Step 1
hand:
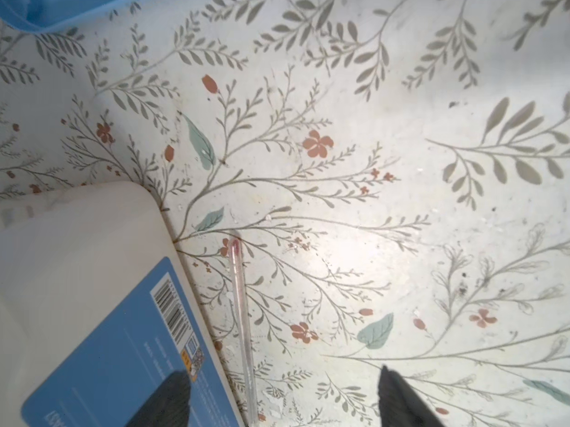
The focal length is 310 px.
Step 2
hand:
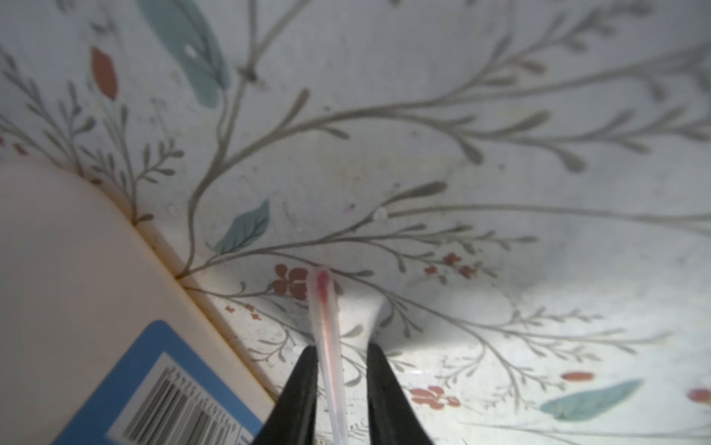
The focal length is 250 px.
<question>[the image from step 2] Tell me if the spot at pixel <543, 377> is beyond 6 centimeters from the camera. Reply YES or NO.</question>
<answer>YES</answer>
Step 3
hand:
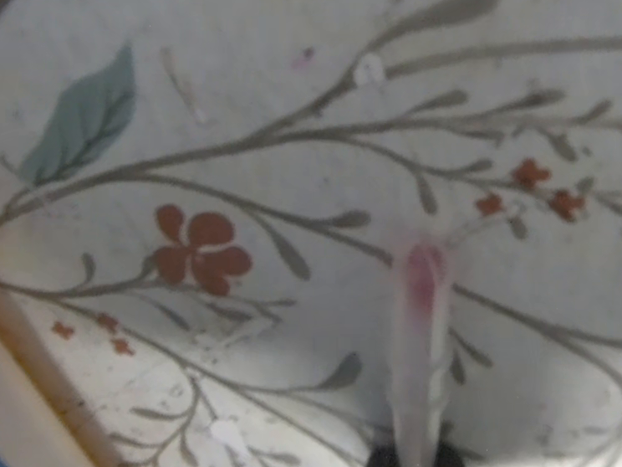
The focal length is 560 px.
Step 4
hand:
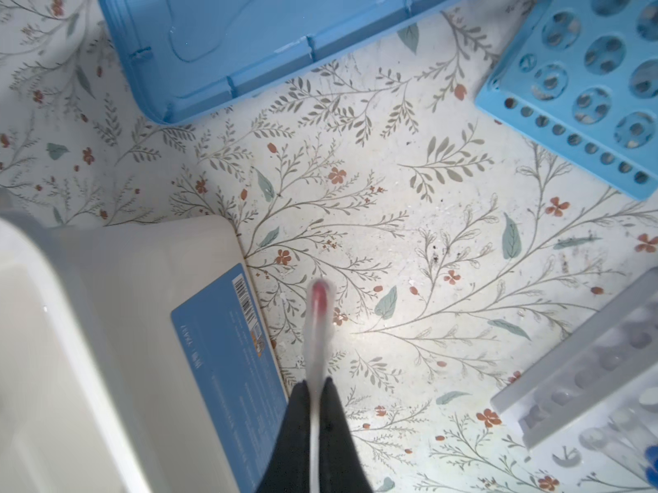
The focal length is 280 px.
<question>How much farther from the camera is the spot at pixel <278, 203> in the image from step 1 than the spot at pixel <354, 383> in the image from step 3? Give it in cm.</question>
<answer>8.8</answer>
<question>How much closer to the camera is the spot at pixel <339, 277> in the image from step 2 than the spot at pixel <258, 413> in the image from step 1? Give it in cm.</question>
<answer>20.2</answer>
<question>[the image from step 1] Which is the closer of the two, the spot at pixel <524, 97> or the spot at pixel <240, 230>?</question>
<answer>spot at pixel <524, 97></answer>
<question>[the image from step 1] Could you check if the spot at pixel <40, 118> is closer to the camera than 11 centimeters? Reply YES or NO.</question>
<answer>NO</answer>
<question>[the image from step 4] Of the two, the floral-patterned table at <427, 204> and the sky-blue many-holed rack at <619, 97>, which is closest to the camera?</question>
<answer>sky-blue many-holed rack</answer>
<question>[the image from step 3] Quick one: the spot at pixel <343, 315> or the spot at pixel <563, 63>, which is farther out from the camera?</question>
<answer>spot at pixel <343, 315></answer>
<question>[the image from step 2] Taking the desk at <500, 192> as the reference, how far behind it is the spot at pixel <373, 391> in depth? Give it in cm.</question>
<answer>2.5</answer>
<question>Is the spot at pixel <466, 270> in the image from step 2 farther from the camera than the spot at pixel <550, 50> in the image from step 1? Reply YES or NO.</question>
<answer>NO</answer>
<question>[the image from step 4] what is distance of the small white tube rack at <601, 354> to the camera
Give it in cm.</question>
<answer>22.0</answer>
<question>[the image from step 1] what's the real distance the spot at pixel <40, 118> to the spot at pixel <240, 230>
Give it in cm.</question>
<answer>15.5</answer>
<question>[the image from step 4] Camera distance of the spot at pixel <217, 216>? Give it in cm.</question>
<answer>25.8</answer>
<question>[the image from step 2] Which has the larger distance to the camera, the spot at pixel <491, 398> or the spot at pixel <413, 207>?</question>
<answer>spot at pixel <491, 398></answer>
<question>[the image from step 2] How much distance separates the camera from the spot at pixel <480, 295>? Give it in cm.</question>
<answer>6.9</answer>
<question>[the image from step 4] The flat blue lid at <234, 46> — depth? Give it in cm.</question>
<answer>22.6</answer>
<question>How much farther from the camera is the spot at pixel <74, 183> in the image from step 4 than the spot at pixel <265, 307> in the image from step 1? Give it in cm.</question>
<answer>8.3</answer>
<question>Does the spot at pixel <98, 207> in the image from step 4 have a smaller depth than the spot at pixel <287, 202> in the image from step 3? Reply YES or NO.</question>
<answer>NO</answer>
